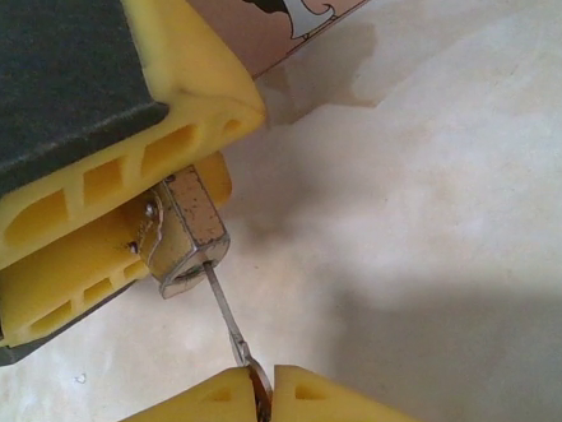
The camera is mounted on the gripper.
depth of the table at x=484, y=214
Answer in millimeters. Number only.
94
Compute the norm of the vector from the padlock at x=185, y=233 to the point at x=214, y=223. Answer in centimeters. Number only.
0.6
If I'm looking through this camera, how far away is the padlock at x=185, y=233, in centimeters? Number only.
8.9
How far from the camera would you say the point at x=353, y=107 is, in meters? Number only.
0.124
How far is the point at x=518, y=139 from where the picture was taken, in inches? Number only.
3.7
